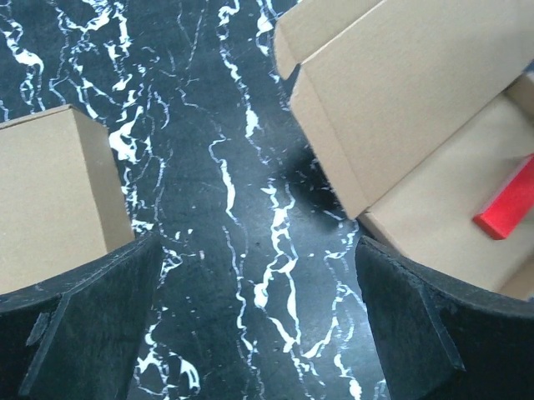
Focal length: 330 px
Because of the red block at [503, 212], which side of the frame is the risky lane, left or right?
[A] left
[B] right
[B]
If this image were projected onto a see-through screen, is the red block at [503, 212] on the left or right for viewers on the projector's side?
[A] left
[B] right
[B]
